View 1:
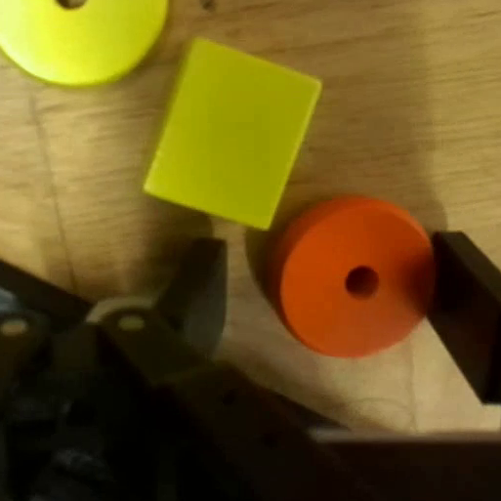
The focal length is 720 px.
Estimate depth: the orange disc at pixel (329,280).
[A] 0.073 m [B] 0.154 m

[B]

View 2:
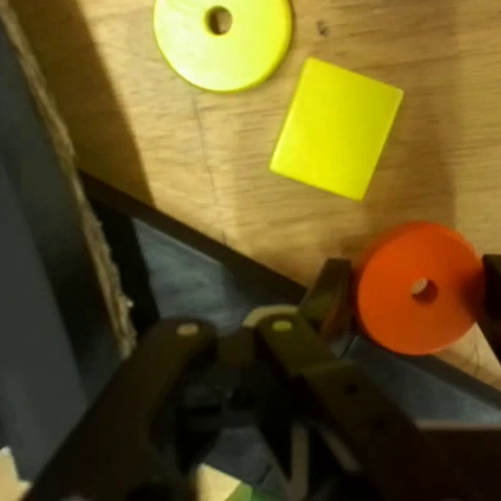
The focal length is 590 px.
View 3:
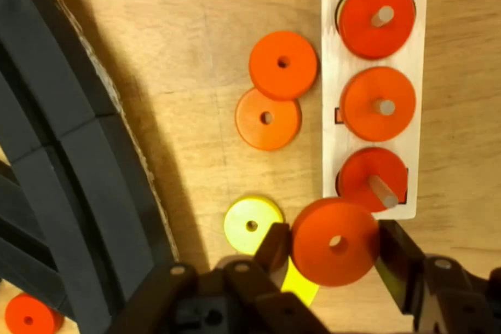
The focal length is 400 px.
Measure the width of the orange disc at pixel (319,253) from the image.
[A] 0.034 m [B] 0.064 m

[A]

